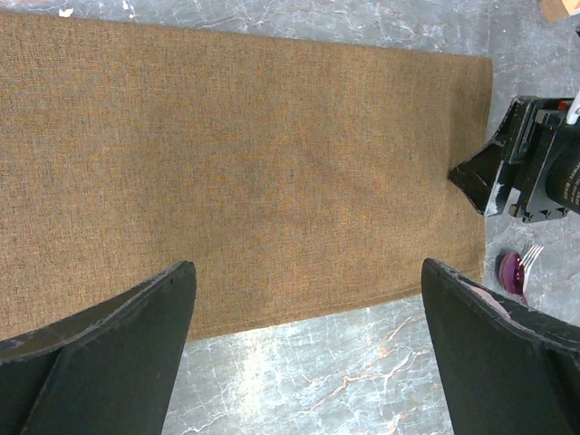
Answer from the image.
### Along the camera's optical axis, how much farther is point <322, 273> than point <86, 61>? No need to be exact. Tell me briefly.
Roughly 8 cm.

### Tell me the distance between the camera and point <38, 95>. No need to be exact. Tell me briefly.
Close to 26 cm.

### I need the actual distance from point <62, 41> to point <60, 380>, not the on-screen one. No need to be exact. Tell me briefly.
27 cm or so.

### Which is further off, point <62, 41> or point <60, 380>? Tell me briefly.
Looks like point <62, 41>.

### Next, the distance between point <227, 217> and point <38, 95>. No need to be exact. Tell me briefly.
Roughly 15 cm in a straight line.

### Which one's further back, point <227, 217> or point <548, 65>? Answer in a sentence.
Point <548, 65> is more distant.

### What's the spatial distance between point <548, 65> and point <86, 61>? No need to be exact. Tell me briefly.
Looks like 47 cm.

